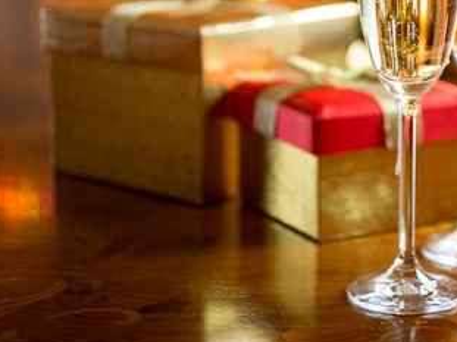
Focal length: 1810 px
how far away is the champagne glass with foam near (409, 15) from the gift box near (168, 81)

roughly 23.1 centimeters

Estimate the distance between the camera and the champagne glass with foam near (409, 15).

roughly 82.3 centimeters

